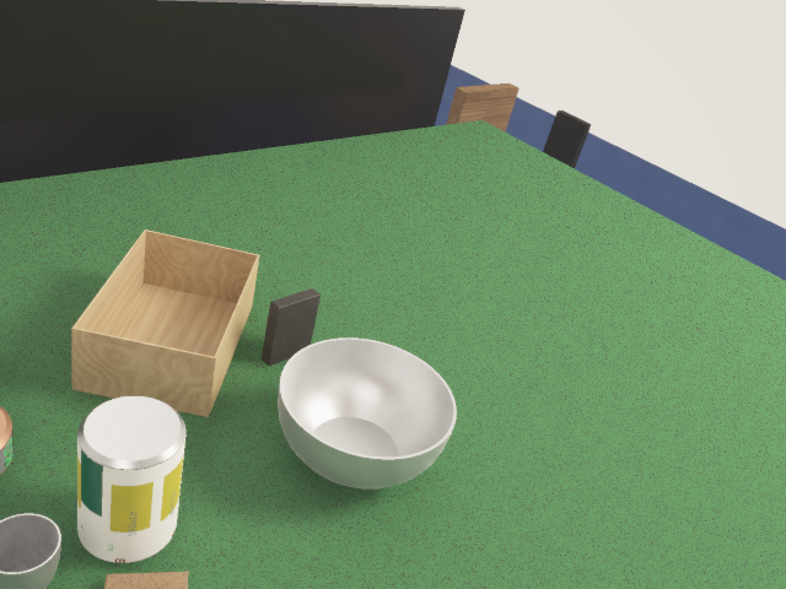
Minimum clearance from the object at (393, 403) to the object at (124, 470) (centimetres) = 9.7 centimeters
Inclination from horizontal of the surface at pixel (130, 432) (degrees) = 0 deg
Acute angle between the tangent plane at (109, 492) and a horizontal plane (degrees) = 90 deg
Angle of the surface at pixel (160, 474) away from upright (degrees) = 0 deg
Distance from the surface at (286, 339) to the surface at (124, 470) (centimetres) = 30.2 centimeters
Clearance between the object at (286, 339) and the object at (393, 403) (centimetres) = 6.2 centimeters
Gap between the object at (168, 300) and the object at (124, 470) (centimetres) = 10.3 centimeters
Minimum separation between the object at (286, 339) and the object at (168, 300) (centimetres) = 3.0 centimeters
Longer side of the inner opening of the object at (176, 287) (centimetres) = 19.2 centimeters
